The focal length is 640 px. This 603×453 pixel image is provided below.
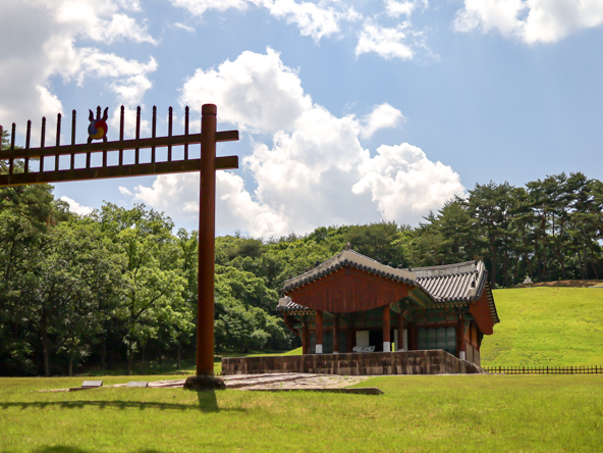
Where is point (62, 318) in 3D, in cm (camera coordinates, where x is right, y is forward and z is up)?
(-1382, 3681, -533)

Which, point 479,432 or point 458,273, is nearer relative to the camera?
point 479,432

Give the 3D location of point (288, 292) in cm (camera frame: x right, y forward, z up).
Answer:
(-57, 2834, -291)

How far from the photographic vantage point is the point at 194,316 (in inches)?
1882

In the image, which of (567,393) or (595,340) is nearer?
(567,393)

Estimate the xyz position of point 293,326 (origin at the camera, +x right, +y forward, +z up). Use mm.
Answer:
(-397, 32643, -5119)

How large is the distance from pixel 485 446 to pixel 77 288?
31.4 m

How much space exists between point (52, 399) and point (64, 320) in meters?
26.1

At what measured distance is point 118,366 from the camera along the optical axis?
51.9 meters

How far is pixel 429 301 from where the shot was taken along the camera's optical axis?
29.7m

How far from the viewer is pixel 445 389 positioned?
14.6 meters

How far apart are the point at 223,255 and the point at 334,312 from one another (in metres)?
48.4

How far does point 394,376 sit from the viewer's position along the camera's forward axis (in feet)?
62.7

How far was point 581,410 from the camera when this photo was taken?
11.3m

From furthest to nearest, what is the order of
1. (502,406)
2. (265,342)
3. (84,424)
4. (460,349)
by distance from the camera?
(265,342) > (460,349) > (502,406) > (84,424)

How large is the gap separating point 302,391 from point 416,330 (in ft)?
60.6

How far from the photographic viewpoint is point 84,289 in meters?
36.6

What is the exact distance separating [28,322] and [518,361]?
33614 mm

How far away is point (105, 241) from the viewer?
41.7 m

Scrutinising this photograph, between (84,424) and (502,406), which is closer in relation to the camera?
(84,424)

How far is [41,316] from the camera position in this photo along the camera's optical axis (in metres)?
36.6

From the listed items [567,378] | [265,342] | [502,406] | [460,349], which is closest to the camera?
[502,406]

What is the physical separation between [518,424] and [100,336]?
133 feet
